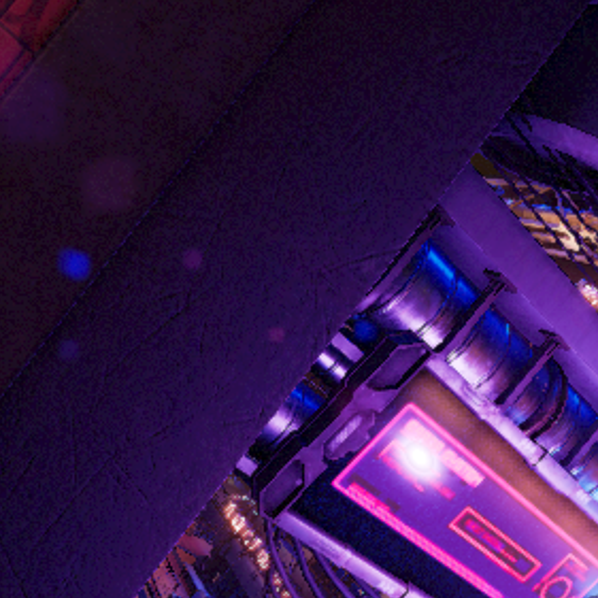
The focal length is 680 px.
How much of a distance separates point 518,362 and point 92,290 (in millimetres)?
7014

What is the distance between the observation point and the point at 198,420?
6831 millimetres

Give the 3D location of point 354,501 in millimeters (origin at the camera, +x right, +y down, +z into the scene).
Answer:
(727, 2792, 9479)

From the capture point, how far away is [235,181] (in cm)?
643

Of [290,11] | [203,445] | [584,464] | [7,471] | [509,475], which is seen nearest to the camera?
[290,11]

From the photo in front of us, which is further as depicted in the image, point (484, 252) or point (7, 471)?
point (484, 252)

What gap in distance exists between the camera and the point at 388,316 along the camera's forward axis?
9.57 metres

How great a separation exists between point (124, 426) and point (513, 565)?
741cm

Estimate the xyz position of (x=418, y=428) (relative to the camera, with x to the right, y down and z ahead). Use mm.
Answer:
(1573, 1761, 9380)

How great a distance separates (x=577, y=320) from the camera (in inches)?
413

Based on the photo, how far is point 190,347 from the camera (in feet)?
21.7

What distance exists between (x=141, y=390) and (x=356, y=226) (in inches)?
108

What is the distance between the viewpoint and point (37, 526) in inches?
249

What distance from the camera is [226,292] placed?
6649mm

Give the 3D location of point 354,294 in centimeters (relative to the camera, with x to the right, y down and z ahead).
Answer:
(56, -4, 731)

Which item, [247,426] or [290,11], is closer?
[290,11]

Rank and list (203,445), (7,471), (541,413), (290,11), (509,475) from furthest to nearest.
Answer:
(541,413) > (509,475) > (203,445) > (7,471) > (290,11)

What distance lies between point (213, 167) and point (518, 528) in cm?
771

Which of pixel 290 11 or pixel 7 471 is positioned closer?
pixel 290 11

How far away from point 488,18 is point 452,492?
249 inches

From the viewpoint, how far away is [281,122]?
21.4 feet

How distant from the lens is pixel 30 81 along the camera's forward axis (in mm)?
4392

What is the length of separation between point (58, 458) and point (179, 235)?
2.41m
